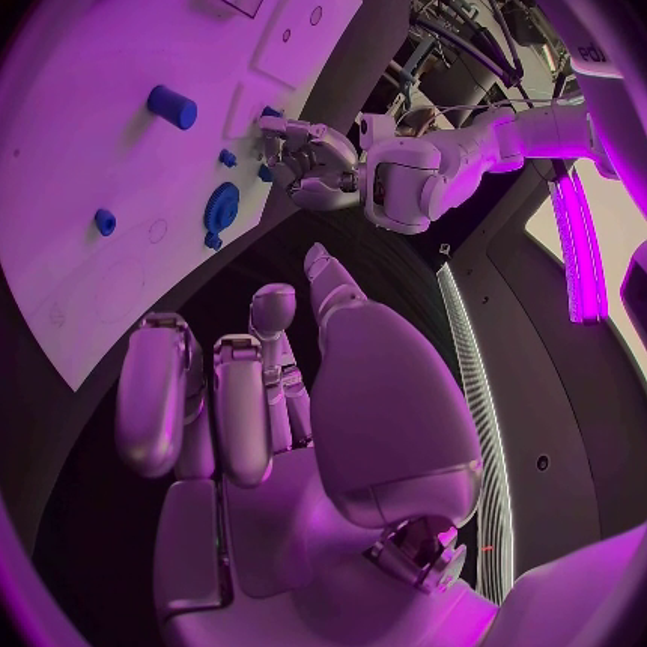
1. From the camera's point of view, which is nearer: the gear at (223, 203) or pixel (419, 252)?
The gear at (223, 203)
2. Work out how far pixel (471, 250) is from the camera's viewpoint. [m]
Approx. 2.13 metres
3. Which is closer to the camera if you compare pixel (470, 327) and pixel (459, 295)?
Pixel (470, 327)
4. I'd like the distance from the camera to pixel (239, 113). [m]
Approx. 0.16 metres
